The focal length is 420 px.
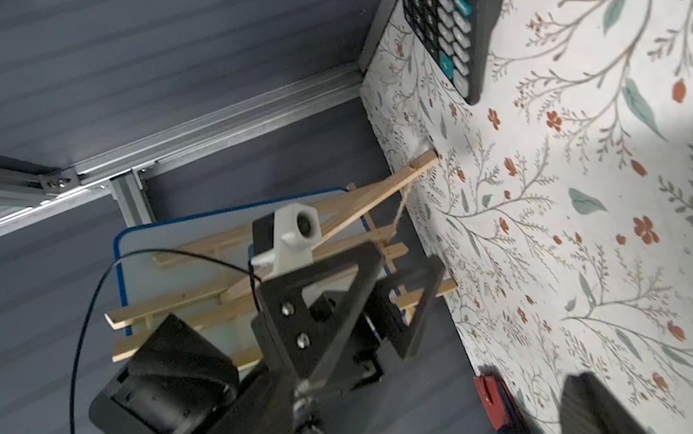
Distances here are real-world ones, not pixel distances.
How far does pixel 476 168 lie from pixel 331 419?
49.4 cm

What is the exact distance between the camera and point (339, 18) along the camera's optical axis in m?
0.51

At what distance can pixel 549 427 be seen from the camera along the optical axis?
489 millimetres

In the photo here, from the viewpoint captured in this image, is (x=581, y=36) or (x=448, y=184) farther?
(x=448, y=184)

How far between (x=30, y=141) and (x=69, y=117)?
0.06m

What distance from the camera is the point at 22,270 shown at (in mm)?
690

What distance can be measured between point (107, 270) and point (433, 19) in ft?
1.89

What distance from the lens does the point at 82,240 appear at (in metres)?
0.69

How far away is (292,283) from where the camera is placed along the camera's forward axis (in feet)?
0.94

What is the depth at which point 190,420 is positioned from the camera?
0.33 meters

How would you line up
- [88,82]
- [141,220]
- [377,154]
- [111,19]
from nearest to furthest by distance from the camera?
1. [111,19]
2. [88,82]
3. [141,220]
4. [377,154]

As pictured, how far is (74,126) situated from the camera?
1.758 feet

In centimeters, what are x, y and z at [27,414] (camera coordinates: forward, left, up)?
(68.8, 40.0, -23.0)

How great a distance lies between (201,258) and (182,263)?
0.73 inches

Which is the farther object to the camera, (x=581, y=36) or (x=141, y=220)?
(x=141, y=220)

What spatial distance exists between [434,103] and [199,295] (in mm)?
317

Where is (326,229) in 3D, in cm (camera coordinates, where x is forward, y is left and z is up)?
(49.5, 1.8, -1.0)

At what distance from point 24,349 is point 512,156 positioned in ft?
2.25

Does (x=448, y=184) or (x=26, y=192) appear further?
(x=26, y=192)

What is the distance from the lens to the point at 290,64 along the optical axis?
599 millimetres

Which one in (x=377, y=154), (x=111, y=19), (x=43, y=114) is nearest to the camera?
(x=111, y=19)

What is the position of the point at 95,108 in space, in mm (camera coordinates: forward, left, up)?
(510, 263, 114)

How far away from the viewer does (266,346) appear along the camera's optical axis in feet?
0.96
